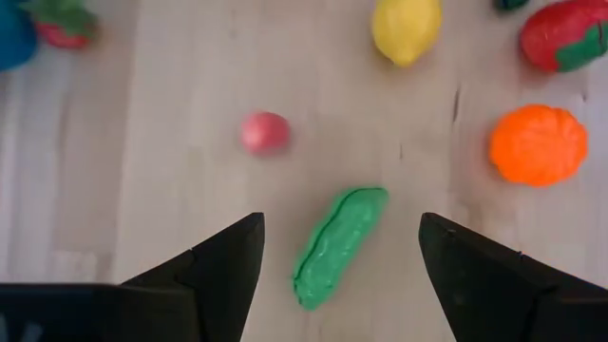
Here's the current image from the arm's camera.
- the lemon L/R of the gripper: Right
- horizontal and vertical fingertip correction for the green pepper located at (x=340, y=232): 0.010m to the right, 0.042m down
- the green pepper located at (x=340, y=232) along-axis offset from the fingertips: 0.067m
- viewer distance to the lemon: 0.183m
